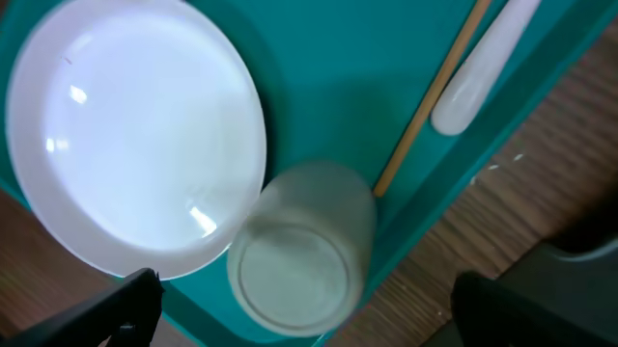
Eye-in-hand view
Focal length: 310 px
Compute the depth of the small white cup in camera coordinates. Give it in cm.

Its depth is about 12.1 cm.

if the hand moves 30 cm straight ahead, does it still fall short of the plate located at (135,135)
True or false?

False

How far ahead of the fingertips is the teal tray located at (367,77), measured along the gripper's pointing direction in cm?

12.5 cm from the fingertips.

